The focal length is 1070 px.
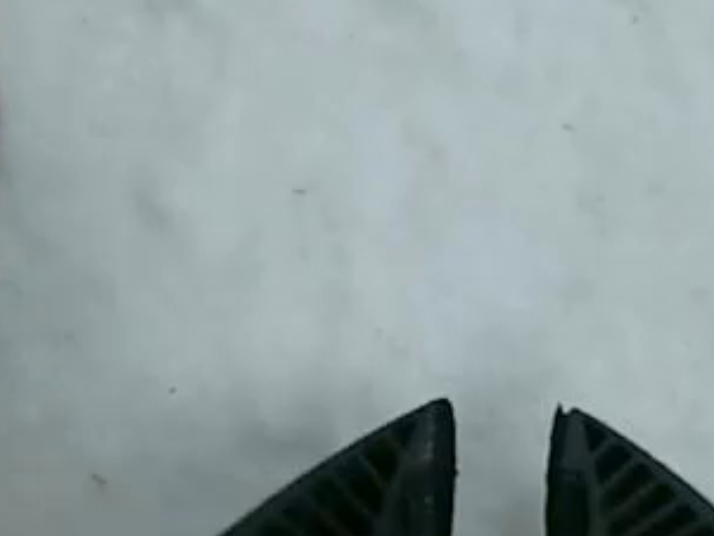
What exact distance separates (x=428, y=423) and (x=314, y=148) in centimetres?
4.9

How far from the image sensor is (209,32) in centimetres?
16.6

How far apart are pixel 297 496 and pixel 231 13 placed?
8.0 cm

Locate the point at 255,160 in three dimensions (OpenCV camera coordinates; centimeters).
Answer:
(-1.5, -1.6, 16.2)

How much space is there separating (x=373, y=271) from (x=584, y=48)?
45mm

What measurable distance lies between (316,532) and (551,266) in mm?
56

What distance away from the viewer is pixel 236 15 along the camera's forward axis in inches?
6.52

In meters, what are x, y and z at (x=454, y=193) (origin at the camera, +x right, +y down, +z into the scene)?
(0.014, -0.011, 0.155)

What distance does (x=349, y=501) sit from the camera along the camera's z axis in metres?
0.118

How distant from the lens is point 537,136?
0.154 metres

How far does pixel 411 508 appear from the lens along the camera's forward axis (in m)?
0.122

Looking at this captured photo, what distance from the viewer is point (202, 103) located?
0.165 meters

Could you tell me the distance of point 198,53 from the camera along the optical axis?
0.166 meters

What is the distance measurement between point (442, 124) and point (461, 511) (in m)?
0.056

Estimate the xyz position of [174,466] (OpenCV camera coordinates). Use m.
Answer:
(-0.026, 0.029, 0.159)

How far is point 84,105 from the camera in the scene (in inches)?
6.64

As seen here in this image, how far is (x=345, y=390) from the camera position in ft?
0.507

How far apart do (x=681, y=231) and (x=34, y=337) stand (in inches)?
3.76
